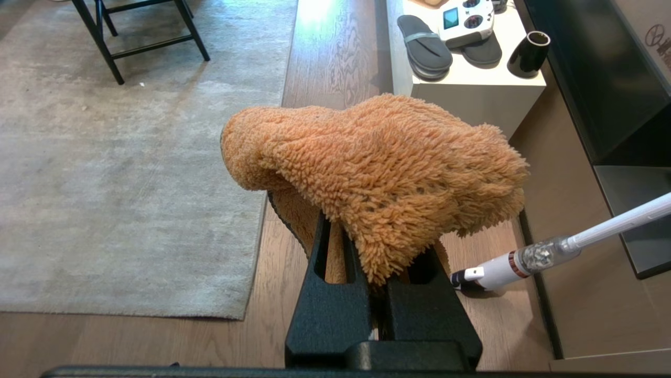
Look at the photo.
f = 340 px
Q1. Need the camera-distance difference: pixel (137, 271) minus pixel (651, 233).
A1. Pixel (137, 271) is farther by 15.0in.

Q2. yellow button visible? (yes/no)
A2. No

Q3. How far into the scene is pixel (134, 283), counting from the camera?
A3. Roughly 42.6in.

